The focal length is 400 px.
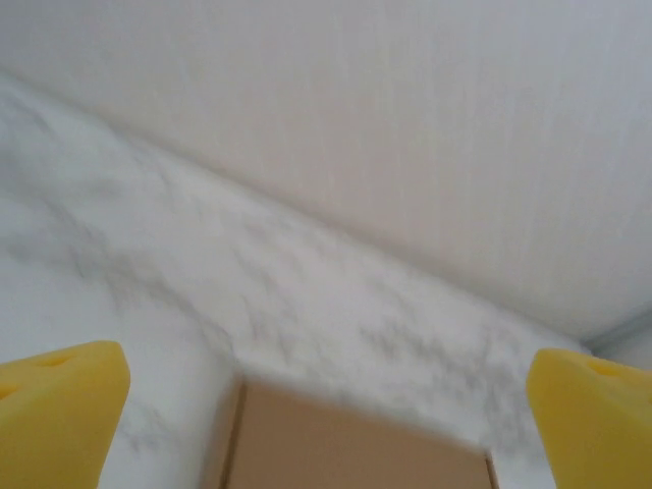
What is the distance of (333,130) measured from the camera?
518 millimetres

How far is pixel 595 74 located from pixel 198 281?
0.505 metres

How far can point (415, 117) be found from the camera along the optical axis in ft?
1.637

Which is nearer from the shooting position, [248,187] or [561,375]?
[561,375]

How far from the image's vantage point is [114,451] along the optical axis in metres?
0.301

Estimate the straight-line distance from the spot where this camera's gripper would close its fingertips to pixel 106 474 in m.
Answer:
0.290

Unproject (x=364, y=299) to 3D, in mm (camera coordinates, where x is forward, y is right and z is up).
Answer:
(551, 54, -77)

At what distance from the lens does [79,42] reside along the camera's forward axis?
0.453m

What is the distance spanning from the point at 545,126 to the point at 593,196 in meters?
0.156

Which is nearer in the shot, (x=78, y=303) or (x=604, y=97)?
(x=78, y=303)

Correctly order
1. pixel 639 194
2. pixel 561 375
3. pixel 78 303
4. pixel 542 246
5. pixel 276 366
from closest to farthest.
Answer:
pixel 561 375
pixel 78 303
pixel 276 366
pixel 639 194
pixel 542 246

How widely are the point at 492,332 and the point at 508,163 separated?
0.283m

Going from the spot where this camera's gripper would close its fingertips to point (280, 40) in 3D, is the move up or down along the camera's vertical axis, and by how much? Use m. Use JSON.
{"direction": "up", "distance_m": 0.255}

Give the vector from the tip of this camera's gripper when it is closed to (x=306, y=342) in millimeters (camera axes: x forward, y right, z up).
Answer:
(359, -22, -84)

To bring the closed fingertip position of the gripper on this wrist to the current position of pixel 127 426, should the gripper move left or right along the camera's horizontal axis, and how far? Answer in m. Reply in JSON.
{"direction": "left", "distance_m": 0.157}

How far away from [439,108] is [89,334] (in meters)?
0.448

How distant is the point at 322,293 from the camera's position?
1.695 feet

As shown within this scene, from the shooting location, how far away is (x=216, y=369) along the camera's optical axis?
0.380 meters

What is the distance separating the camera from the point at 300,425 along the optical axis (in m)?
0.328

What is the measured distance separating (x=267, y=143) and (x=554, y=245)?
48.5cm

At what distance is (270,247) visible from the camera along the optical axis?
0.524 m

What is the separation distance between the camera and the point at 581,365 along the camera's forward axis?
0.080 metres

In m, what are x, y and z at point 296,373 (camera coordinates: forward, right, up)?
(0.422, -0.029, -0.138)

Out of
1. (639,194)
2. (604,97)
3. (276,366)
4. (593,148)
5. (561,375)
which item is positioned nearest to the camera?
(561,375)

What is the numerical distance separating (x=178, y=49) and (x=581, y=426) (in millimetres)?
505

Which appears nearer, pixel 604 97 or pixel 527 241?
pixel 604 97

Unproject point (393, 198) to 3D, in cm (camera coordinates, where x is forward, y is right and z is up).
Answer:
(59.1, 10.2, 6.6)
